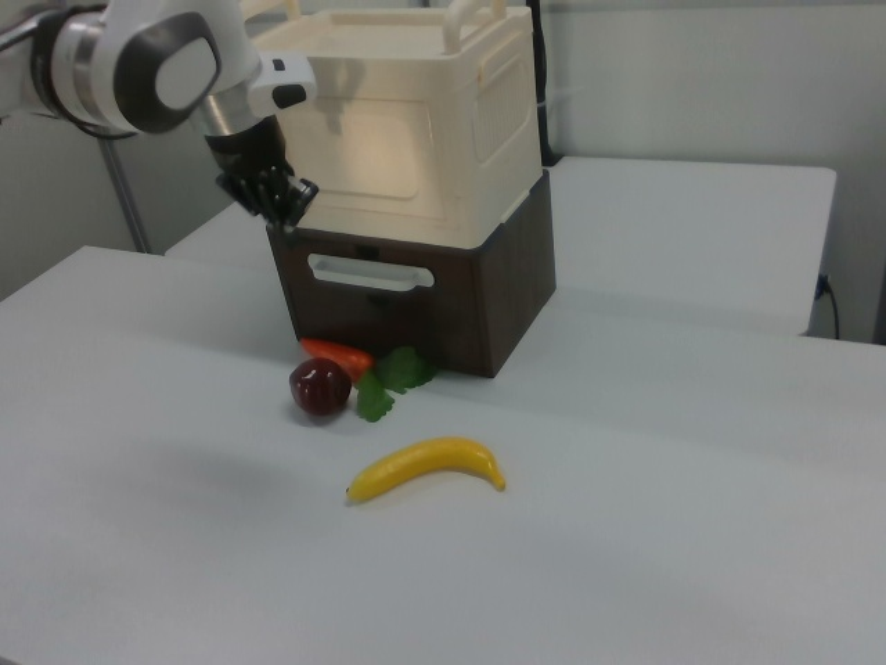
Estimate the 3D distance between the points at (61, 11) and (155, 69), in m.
0.127
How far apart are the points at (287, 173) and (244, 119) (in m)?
0.089
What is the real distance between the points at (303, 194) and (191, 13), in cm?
22.4
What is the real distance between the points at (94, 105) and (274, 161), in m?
0.203
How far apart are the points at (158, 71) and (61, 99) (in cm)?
10.1
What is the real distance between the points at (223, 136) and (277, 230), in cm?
14.7
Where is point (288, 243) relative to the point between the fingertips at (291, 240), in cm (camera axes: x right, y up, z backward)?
-0.1, -0.5, 1.4
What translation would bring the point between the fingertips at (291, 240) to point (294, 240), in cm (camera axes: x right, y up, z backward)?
0.6, -0.2, 1.7
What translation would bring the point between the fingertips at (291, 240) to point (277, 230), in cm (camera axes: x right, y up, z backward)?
-1.2, 0.9, 2.3
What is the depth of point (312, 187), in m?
0.899
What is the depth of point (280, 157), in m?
0.876
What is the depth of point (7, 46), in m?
0.709
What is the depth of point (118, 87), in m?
0.684
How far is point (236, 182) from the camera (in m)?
0.940
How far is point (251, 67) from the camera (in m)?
0.799
